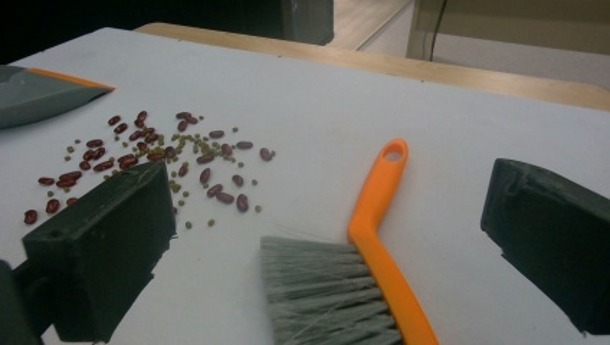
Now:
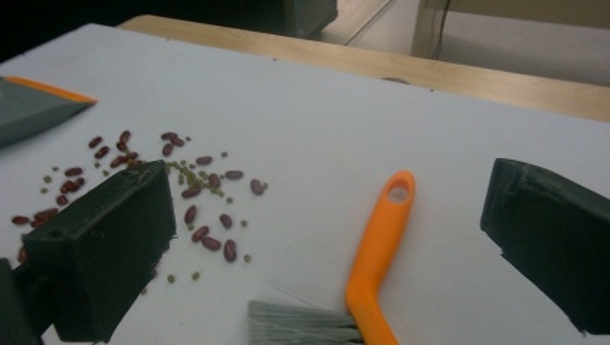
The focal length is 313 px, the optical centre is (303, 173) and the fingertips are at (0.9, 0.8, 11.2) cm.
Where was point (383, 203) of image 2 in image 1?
[379, 163]
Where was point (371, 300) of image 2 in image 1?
[371, 233]
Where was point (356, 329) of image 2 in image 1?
[358, 254]
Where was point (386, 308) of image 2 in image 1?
[385, 240]
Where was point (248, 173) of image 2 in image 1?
[257, 143]
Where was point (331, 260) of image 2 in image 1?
[334, 209]
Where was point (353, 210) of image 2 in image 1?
[353, 171]
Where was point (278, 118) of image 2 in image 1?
[284, 101]
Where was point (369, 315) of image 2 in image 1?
[369, 243]
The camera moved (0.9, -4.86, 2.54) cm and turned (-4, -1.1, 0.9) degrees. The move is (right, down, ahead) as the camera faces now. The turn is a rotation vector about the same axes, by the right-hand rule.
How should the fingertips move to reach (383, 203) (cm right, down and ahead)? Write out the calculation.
In image 1: (379, 163)
Lens distortion: small
Without the rotation = (379, 163) rotated by (4, 1.1, -0.9) degrees = (385, 140)
Disparity in y = 140 - 203 = -63 px
Pixels from centre = 140 - 173 = -33 px
Depth = (focal length * move down - pixels from centre * move ahead) / disparity = (313 * (-4.86) - (-33) * 2.54) / (-63) = (-1521.18 - (-83.82)) / (-63) = -1437.36 / (-63) = 22.8 cm
Right of the camera = (x - centre x) * depth / focal length = (383 - 303) * 22.8 / 313 = 5.8 cm
Down from the camera = (y - centre y) * depth / focal length = (203 - 173) * 22.8 / 313 = 2.2 cm
From the fingertips = (right, down, depth) - fingertips = (5.8, 2.2, 22.8) - (0.9, 0.8, 11.2) = (4.9, 1.4, 11.6) cm
Would the fingertips close on that exact spot? no
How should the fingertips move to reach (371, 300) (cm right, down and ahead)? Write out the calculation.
In image 1: (371, 233)
Lens distortion: small
Without the rotation = (371, 233) rotated by (4, 1.1, -0.9) degrees = (377, 210)
Disparity in y = 210 - 300 = -90 px
Pixels from centre = 210 - 173 = 37 px
Depth = (focal length * move down - pixels from centre * move ahead) / disparity = (313 * (-4.86) - 37 * 2.54) / (-90) = (-1521.18 - 93.98) / (-90) = -1615.16 / (-90) = 17.9 cm
Right of the camera = (x - centre x) * depth / focal length = (371 - 303) * 17.9 / 313 = 3.9 cm
Down from the camera = (y - centre y) * depth / focal length = (300 - 173) * 17.9 / 313 = 7.3 cm
From the fingertips = (right, down, depth) - fingertips = (3.9, 7.3, 17.9) - (0.9, 0.8, 11.2) = (3.0, 6.5, 6.7) cm
Would the fingertips close on that exact spot? no
